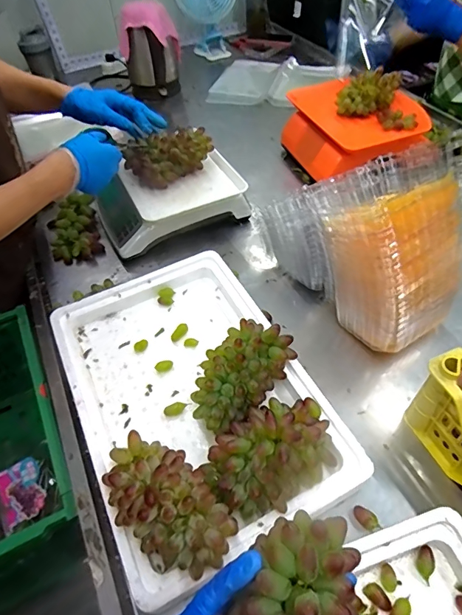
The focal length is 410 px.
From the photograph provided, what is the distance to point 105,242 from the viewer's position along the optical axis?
0.850 meters

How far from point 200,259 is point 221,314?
0.358 feet

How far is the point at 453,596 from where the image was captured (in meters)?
0.424

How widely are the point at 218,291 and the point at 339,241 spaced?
0.230 metres

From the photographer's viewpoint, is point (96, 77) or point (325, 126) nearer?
point (325, 126)

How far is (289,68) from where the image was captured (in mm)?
1232

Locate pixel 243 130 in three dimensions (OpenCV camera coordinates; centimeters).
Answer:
(3.1, -45.6, 105.8)

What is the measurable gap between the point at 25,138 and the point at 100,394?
844 millimetres

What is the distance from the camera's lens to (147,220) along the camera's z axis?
28.70 inches

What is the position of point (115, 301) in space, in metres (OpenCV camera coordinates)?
(-0.190, -0.009, 0.679)

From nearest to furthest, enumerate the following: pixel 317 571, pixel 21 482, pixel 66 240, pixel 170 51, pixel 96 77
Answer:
pixel 317 571
pixel 21 482
pixel 66 240
pixel 170 51
pixel 96 77

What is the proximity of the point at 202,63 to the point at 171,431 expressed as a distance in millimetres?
1226

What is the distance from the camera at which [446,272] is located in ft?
1.839

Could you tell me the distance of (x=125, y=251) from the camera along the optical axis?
0.764m

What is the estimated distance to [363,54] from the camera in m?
0.952

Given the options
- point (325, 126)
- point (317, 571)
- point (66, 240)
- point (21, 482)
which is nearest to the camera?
point (317, 571)

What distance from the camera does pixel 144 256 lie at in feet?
2.613

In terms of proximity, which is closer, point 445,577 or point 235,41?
point 445,577

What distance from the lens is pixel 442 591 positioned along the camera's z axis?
427 mm

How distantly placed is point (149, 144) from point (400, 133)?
0.497 m

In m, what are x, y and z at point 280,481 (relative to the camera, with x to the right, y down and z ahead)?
(0.054, 0.191, 0.450)

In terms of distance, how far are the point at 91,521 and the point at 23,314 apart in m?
0.369

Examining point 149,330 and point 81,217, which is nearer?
point 149,330
